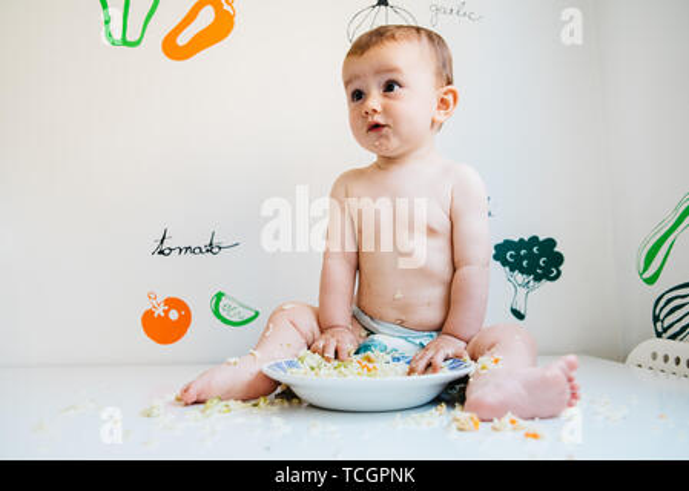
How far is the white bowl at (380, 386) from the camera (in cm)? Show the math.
Endpoints: (262, 371), (471, 372)
Real size ≈ 27.3 cm
Size in the image = √((471 - 262)² + (372 - 371)²) = 209 px
Focal length ≈ 600 px
Distance = focal length × real size / size in the image = 600 × 27.3 / 209 = 78.4 cm
